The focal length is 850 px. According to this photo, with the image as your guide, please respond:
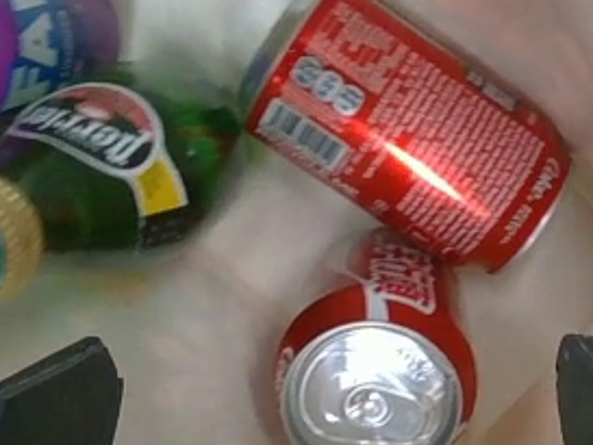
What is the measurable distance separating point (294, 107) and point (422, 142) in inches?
1.75

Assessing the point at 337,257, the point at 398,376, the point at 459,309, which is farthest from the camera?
the point at 337,257

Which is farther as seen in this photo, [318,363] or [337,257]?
[337,257]

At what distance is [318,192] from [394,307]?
0.11 meters

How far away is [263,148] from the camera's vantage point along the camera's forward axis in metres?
0.35

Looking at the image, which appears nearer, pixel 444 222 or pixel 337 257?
pixel 444 222

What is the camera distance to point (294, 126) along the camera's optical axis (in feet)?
0.96

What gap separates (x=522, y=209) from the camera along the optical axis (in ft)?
0.94

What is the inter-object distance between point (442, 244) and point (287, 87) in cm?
7.6

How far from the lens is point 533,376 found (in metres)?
0.34

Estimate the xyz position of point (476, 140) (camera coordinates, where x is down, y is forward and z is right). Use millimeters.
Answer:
(-28, 284, 61)

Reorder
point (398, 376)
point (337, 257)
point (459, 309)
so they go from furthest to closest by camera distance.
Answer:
point (337, 257) > point (459, 309) > point (398, 376)

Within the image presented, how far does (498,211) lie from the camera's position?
0.28 metres

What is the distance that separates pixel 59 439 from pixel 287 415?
0.14 metres

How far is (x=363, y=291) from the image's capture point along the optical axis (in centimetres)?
26.3

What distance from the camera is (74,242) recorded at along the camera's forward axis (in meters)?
0.22

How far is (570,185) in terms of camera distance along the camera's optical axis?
330 millimetres

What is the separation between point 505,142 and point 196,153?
0.10m

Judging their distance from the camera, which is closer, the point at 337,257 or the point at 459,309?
the point at 459,309

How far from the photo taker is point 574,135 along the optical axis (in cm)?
30.1

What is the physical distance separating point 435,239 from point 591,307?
0.272ft

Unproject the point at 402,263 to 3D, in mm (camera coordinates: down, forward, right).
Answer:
(14, 292, 37)

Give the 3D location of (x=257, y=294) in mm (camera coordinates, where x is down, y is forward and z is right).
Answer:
(30, 361, -16)
